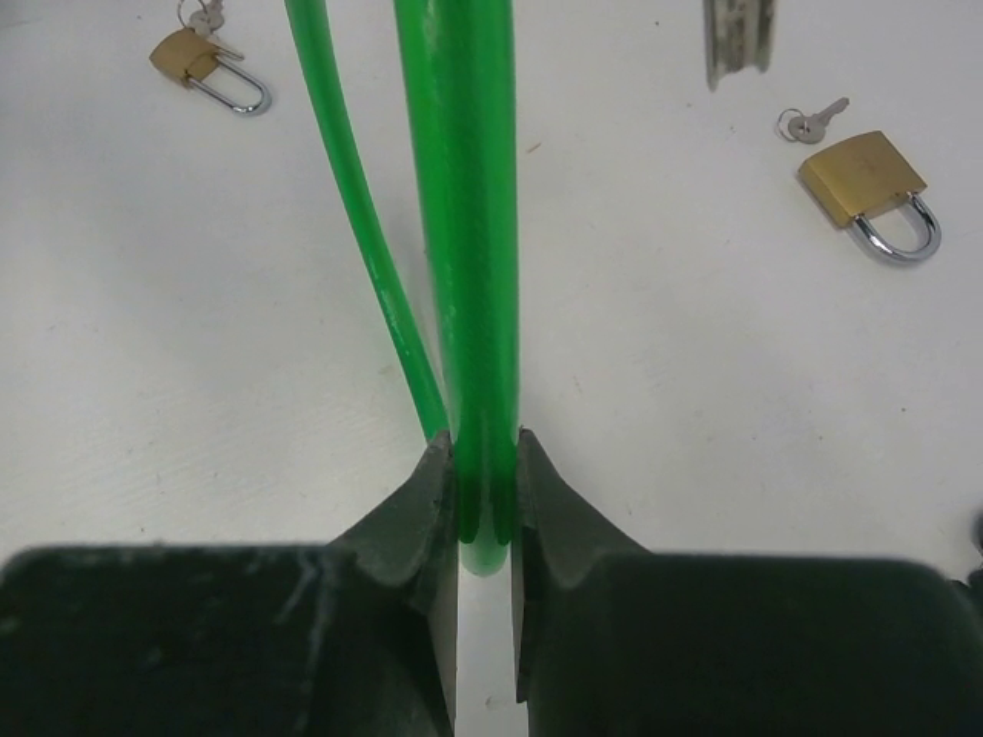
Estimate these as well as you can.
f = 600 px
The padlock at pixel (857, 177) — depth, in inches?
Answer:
Approximately 12 inches
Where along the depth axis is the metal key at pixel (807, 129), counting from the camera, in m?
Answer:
Approximately 0.32 meters
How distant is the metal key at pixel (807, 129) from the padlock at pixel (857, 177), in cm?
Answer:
Approximately 5 centimeters
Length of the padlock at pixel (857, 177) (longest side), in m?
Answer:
Approximately 0.07 meters
